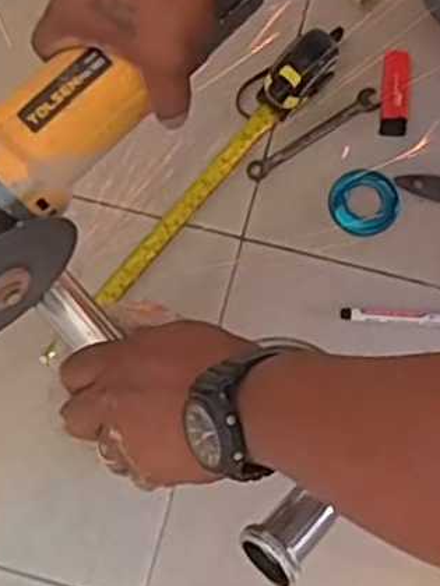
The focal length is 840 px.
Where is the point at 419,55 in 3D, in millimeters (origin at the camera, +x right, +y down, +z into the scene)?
(183, -218, 744)

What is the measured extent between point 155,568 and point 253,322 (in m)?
0.206

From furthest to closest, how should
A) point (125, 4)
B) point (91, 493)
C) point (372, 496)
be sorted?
1. point (91, 493)
2. point (125, 4)
3. point (372, 496)

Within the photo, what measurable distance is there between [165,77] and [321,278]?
0.997ft

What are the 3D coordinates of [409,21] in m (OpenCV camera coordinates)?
(0.175, -0.250, 0.747)

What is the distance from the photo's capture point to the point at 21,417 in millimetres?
702

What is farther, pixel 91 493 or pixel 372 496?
pixel 91 493

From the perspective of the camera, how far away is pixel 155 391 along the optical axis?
0.473 metres

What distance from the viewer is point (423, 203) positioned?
0.720m

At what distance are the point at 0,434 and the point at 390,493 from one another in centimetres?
45.7

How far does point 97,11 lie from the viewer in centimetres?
44.1

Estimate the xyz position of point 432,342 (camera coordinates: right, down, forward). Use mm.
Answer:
(175, 40, 691)

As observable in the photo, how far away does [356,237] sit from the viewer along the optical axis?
721 millimetres

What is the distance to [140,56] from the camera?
45.0cm

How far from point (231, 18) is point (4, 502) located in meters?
0.426

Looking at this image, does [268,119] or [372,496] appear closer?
[372,496]

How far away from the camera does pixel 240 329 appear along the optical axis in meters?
0.709

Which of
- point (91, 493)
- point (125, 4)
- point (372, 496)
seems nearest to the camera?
point (372, 496)

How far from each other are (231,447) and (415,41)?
473 millimetres

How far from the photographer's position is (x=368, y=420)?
33.4 centimetres

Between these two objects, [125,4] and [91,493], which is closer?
[125,4]

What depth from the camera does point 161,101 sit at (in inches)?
18.55

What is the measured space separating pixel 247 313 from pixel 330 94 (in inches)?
8.33
